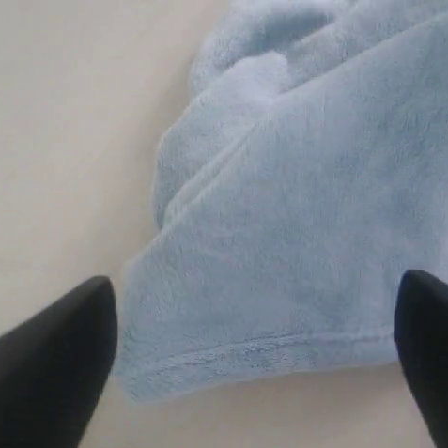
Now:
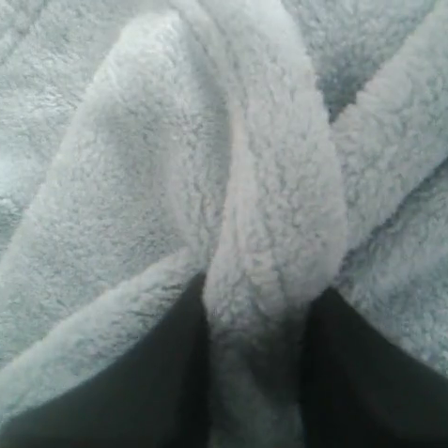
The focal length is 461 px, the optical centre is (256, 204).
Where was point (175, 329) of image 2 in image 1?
on the gripper
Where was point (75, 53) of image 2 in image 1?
out of view
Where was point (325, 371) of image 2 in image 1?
on the gripper
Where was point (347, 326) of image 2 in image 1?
on the gripper
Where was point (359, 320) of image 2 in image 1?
on the gripper
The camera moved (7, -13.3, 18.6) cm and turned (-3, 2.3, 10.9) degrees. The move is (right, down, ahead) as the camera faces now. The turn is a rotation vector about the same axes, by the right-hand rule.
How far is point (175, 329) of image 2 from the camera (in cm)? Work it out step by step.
Same point in image 1: it moves with the camera, so can't triangulate
Depth by eye ~ 8.7 cm
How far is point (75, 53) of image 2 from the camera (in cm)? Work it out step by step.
Same point in image 1: out of view, so can't triangulate
Depth by eye ~ 15.7 cm
